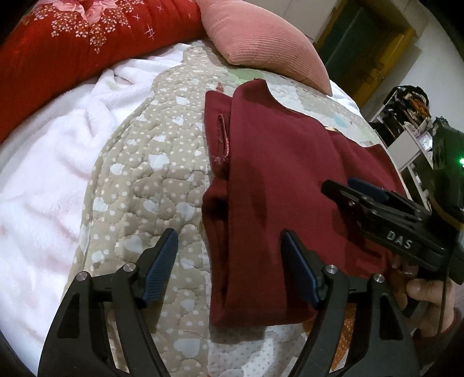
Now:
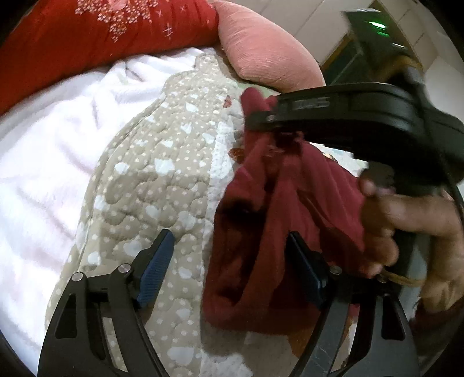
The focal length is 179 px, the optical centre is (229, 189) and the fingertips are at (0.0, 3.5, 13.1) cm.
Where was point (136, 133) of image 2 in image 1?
[128, 134]
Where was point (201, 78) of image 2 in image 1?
[190, 71]
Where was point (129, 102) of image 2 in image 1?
[120, 107]
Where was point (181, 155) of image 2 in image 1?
[175, 147]
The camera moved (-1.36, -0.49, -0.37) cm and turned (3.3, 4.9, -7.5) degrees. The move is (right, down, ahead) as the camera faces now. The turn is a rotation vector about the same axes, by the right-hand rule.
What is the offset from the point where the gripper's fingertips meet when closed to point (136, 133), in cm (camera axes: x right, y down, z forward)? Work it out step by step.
Same point in image 1: (128, 134)
Lens distortion: too large to triangulate
Depth by eye ≈ 13.2 cm
Right of the camera ≈ -7.9 cm
Down from the camera ≈ -4.8 cm
From the fingertips = (right, down, depth) - fingertips = (-7.9, -4.8, 13.2) - (0.0, 3.5, 13.1) = (-7.9, -8.3, 0.1) cm
Between the fingers? no
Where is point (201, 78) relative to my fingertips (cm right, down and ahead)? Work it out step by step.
Same point in image 1: (190, 71)
Lens distortion: significant, but it mostly cancels in the depth
Without the rotation = (190, 71) rotated by (-3.3, -4.9, 7.5) degrees = (190, 78)
Shift in x = 190 - 201 = -11 px
Pixels from centre = 190 - 229 = -39 px
Depth = (focal length · move right - pixels from centre · move ahead) / shift = (179 · (-1.36) - (-39) · (-0.37)) / (-11) = (-243.44 - 14.43) / (-11) = -257.87 / (-11) = 23.4 cm
Right of the camera ≈ -4.3 cm
Down from the camera ≈ -17.1 cm
From the fingertips = (right, down, depth) - fingertips = (-4.3, -17.1, 23.4) - (0.0, 3.5, 13.1) = (-4.3, -20.6, 10.3) cm
Between the fingers? no
